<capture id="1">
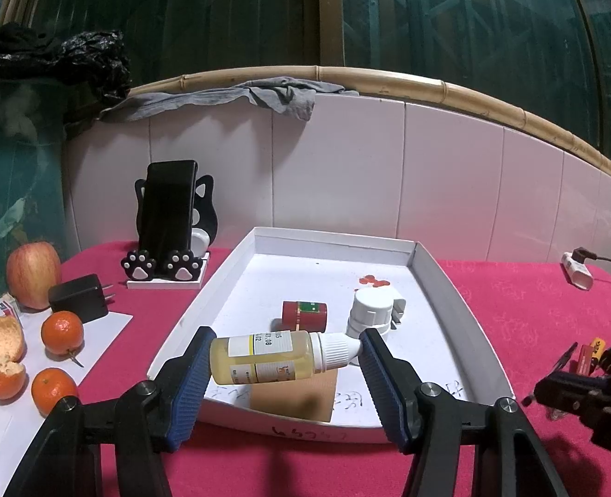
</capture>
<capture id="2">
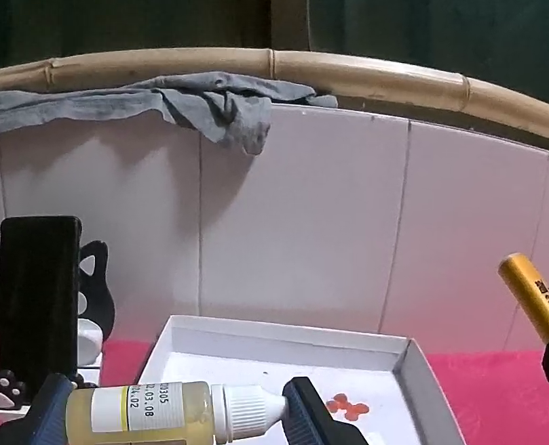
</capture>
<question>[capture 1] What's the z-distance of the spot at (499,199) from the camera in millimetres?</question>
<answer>About 419mm.</answer>
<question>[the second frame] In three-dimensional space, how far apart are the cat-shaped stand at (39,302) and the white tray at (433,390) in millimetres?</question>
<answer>Looks like 351mm.</answer>
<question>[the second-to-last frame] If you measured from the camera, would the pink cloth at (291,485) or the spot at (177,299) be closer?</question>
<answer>The pink cloth at (291,485).</answer>
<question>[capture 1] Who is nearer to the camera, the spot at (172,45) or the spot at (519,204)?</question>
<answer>Should be the spot at (519,204).</answer>
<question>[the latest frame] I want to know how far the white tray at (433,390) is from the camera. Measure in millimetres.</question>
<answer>Depth: 336mm.</answer>
